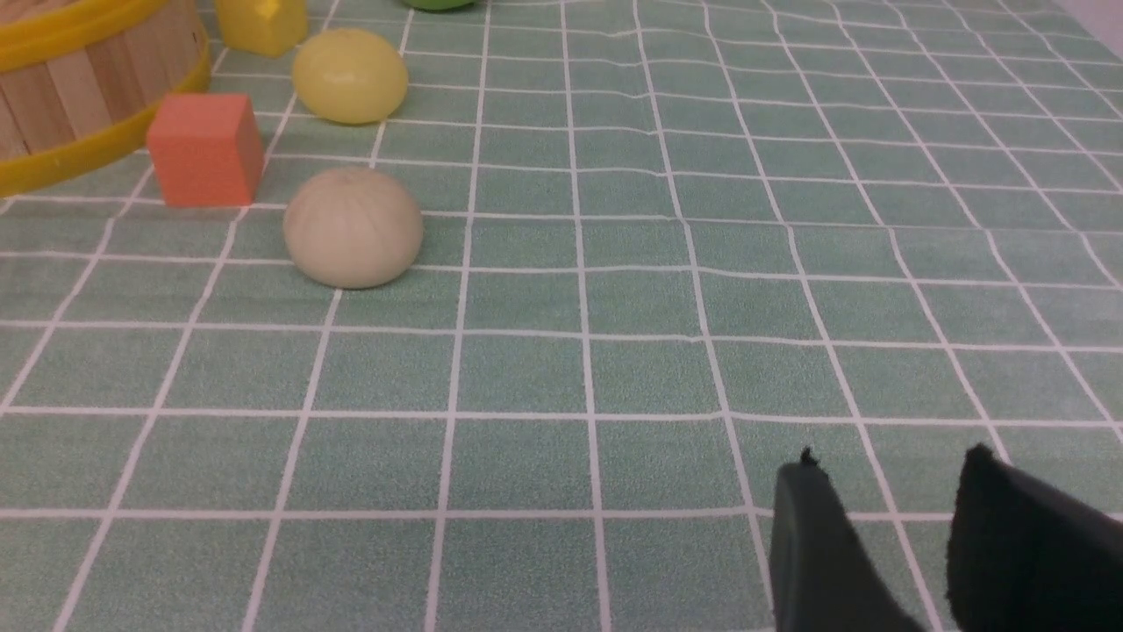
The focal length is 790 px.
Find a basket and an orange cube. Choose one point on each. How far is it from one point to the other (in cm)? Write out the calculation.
Basket: pixel (99, 55), depth ~ 34.4 cm
Orange cube: pixel (204, 139), depth ~ 32.9 cm
Difference across the image ~ 6.6 cm
Depth difference = 34.4 - 32.9 = 1.5 cm
Distance = sqrt(difference across the image**2 + depth difference**2) = sqrt(6.6**2 + 1.5**2) = 6.8 cm
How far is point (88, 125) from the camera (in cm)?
35.4
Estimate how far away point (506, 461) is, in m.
0.259
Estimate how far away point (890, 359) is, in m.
0.304
